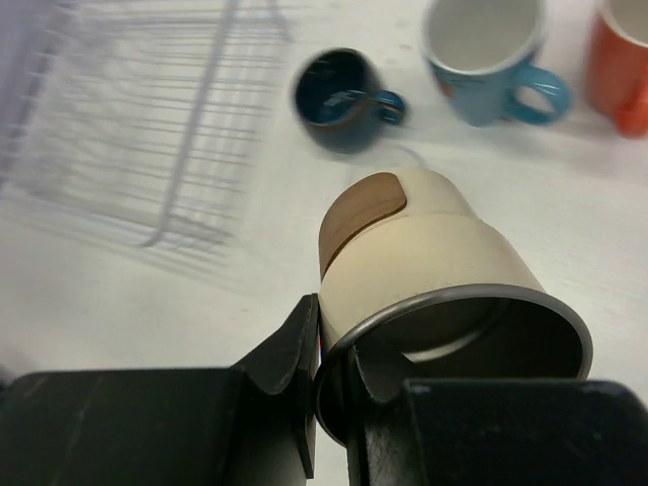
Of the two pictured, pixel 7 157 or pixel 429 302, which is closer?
pixel 429 302

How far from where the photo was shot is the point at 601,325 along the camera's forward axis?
0.967 feet

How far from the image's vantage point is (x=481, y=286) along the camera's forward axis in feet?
0.288

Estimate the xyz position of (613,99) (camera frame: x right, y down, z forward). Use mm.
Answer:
(209, -111, 293)

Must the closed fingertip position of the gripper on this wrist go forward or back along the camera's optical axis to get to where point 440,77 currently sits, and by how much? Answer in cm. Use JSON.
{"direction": "forward", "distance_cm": 13.6}

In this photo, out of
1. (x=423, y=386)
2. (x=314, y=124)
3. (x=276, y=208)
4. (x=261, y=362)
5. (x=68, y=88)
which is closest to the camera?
(x=423, y=386)

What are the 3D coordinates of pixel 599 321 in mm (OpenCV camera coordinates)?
(201, 54, 296)

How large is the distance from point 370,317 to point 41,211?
0.637 m

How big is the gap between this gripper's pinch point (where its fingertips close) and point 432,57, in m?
0.206

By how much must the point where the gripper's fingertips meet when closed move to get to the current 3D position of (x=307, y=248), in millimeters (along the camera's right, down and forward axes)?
(-23, -19, 247)

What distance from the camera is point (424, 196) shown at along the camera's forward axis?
0.393 feet

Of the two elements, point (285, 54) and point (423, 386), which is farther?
point (285, 54)

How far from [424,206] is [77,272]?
53.3 cm

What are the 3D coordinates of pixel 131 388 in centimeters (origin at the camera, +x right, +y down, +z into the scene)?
(-1.7, 1.2, 3.4)

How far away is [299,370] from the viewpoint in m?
0.082

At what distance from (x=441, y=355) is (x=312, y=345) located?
0.070 metres

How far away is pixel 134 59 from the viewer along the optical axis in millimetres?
552

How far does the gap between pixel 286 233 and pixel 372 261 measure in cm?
31.2

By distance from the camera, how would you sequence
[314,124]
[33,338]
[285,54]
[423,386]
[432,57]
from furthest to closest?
[33,338] → [285,54] → [314,124] → [432,57] → [423,386]

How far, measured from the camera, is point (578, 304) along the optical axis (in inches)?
11.91

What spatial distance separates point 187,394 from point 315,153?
15.63 inches

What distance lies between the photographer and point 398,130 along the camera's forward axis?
1.264 feet

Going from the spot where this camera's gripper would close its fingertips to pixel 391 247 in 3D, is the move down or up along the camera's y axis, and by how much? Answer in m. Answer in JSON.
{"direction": "up", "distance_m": 0.018}

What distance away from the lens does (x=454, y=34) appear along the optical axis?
28.8cm

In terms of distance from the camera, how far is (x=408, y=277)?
0.093 m

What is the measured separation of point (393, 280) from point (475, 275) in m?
0.019

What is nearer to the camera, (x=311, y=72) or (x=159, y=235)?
(x=311, y=72)
